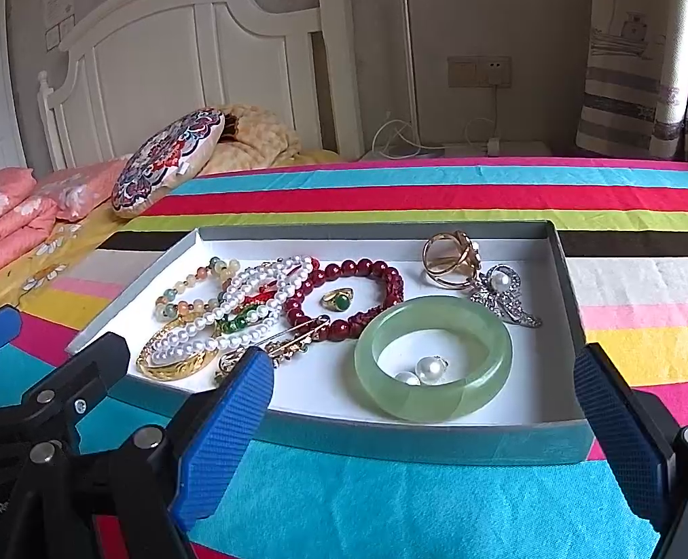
[request] closer one? the surface at (97, 98) / the surface at (484, 513)
[A] the surface at (97, 98) [B] the surface at (484, 513)
[reply] [B] the surface at (484, 513)
[request] What is the distance between the camera and the surface at (212, 217)?
[A] 195.2 cm [B] 95.6 cm [C] 46.8 cm
[reply] [C] 46.8 cm
[request] Could you estimate how far the surface at (305, 87) is from the camera?
[A] 57.0 cm [B] 113.4 cm
[reply] [B] 113.4 cm
[request] What distance is the surface at (128, 124) from the camera at?
[A] 76.7 cm [B] 42.0 cm [C] 140.0 cm [D] 255.5 cm
[reply] [C] 140.0 cm
[request] Checking: how far is the surface at (366, 514) from my camera right now?
[A] 15.1 cm [B] 24.4 cm [C] 9.3 cm
[reply] [A] 15.1 cm
[request] Depth estimate for the surface at (600, 187), please.
[A] 9.4 cm [B] 73.7 cm [C] 18.7 cm [D] 37.1 cm
[reply] [D] 37.1 cm
[request] Give me the direct distance from the surface at (484, 513) to the surface at (600, 187).
[A] 67.5 cm [B] 36.9 cm
[reply] [B] 36.9 cm
